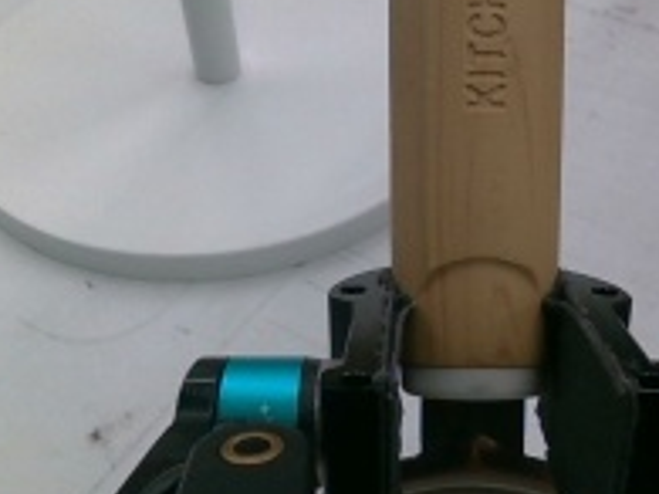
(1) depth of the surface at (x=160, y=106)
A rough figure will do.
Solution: Approximately 30 cm.
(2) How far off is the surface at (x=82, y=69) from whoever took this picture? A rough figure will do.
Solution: Approximately 32 cm.
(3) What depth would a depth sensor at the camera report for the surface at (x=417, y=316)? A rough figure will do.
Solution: Approximately 9 cm.
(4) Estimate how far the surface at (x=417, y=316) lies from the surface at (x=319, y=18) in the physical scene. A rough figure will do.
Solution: Approximately 28 cm.
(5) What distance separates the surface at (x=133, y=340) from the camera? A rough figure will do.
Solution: Approximately 24 cm.
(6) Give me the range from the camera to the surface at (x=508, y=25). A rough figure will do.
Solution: Approximately 8 cm.
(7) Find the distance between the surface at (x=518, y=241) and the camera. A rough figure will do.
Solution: Approximately 8 cm.
